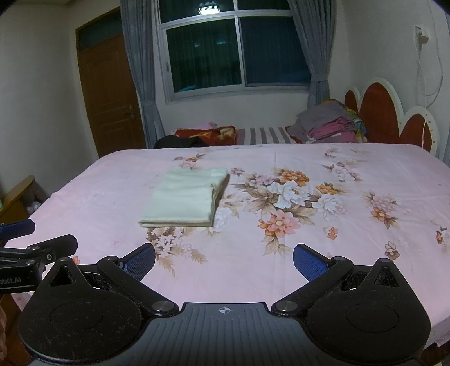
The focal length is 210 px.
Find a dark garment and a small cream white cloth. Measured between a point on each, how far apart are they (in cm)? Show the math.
Dark garment: pixel (169, 141), depth: about 154.3 cm
Small cream white cloth: pixel (183, 200), depth: about 52.5 cm
Difference across the image: about 53.2 cm
Depth difference = 154.3 - 52.5 = 101.8 cm
Distance = sqrt(difference across the image^2 + depth difference^2) = sqrt(53.2^2 + 101.8^2) = 114.9 cm
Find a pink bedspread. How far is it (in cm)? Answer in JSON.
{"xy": [364, 203], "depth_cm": 48.3}
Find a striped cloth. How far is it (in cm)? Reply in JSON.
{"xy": [258, 135], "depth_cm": 200.6}
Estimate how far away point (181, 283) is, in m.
0.338
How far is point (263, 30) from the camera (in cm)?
173.3
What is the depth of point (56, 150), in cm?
189.7
